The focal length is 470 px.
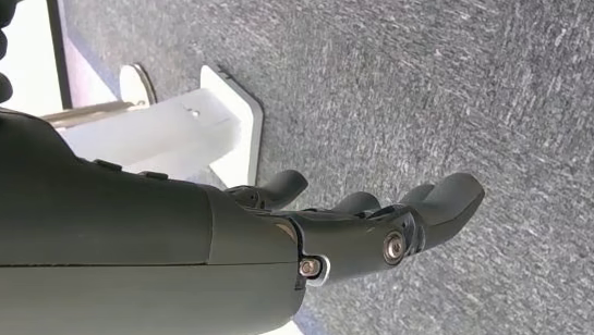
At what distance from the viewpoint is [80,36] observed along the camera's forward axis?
7.769 ft

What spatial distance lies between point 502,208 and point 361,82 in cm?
32.7

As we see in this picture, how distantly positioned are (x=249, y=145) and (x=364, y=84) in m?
0.430

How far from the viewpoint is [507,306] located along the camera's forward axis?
0.682 metres

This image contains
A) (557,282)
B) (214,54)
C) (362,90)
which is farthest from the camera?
(214,54)

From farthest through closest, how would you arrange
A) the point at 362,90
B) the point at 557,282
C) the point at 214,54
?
the point at 214,54 > the point at 362,90 > the point at 557,282

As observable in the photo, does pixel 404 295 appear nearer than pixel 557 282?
No

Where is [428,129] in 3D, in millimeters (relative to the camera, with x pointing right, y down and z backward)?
(209, -59, -721)

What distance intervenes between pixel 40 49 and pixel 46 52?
31 millimetres

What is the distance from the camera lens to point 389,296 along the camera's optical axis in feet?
2.987

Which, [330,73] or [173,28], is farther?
[173,28]

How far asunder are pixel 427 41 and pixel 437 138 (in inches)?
5.85

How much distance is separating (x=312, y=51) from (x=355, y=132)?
186mm

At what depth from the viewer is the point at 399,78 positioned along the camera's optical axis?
743 mm

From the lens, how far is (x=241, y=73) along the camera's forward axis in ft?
3.827

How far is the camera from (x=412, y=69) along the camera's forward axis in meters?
0.714

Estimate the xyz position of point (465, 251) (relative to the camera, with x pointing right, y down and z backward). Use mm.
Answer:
(267, 133, -721)

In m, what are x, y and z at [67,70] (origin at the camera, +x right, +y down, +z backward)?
(-1.248, -0.539, -2.684)

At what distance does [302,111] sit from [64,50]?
2.127 m

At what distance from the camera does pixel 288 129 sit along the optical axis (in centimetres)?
106.0

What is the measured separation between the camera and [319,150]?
98.1 cm

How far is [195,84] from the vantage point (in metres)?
1.405
